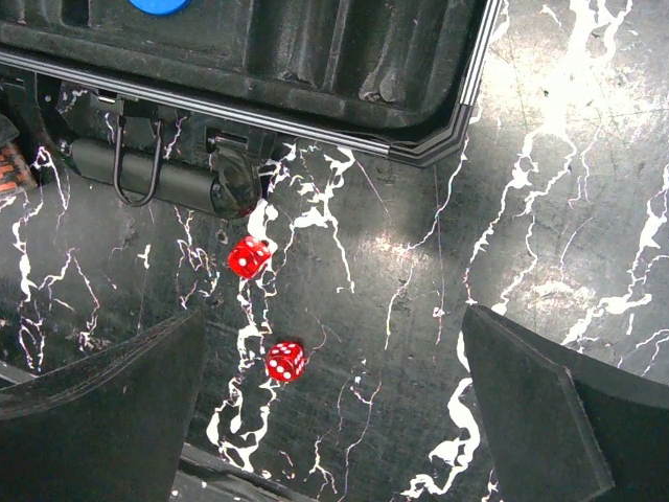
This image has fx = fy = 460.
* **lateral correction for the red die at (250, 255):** Left
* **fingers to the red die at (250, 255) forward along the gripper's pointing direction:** 3.1 in
